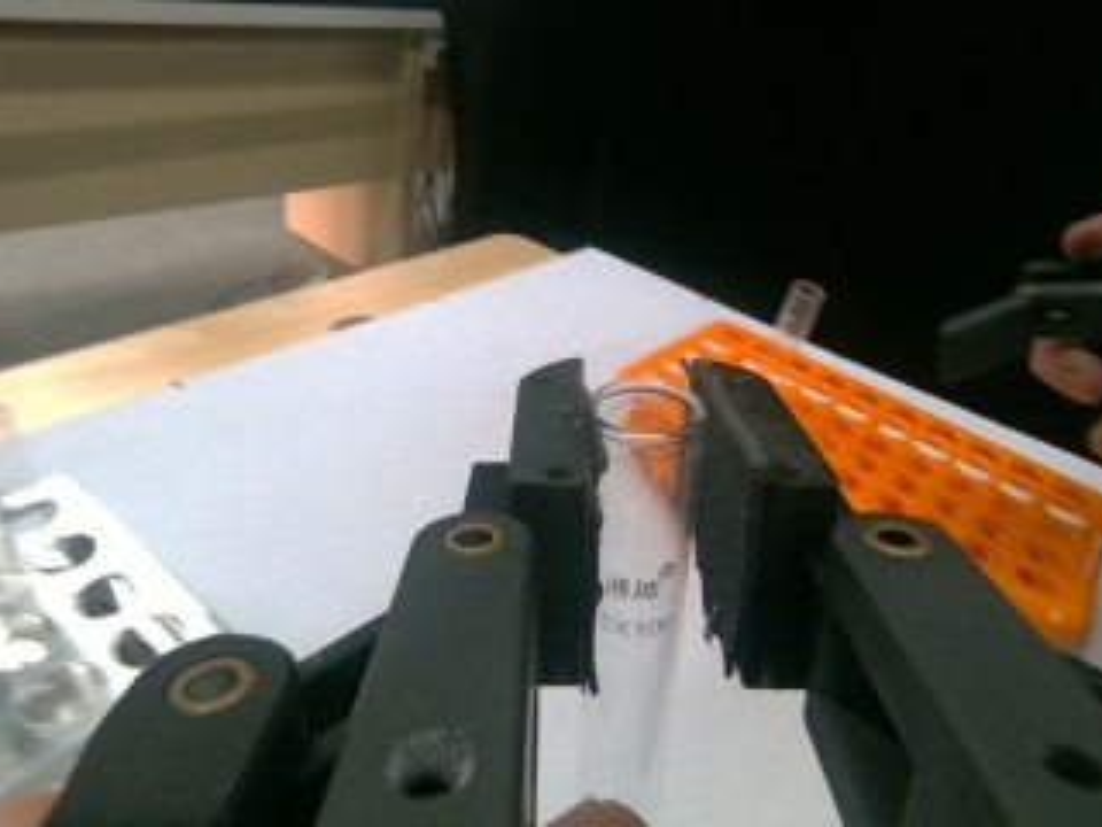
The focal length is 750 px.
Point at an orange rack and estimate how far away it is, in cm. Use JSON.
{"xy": [917, 470], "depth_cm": 38.7}
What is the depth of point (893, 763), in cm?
6.8
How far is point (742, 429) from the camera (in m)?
0.090
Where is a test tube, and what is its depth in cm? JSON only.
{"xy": [649, 415], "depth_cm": 10.4}
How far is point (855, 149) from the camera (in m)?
1.097
